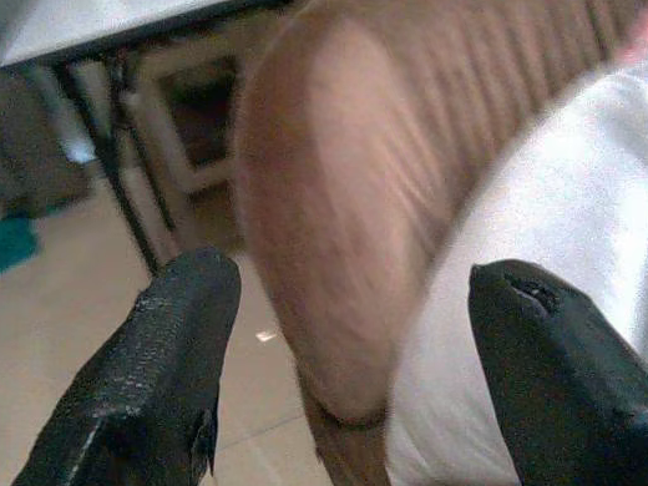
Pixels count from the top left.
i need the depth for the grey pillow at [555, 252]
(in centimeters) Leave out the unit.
37.0

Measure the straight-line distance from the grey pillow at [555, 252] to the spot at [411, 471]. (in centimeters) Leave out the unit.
22.3

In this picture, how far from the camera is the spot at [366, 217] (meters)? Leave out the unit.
0.497

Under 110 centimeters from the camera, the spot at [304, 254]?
yes

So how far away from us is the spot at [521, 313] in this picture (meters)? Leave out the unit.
0.080

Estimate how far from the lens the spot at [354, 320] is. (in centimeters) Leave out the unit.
47.0

